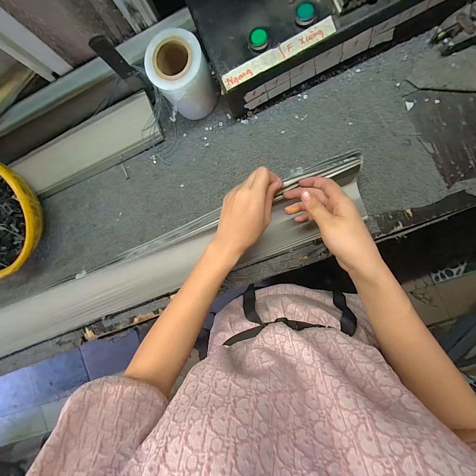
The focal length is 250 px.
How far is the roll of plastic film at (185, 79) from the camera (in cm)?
39.8
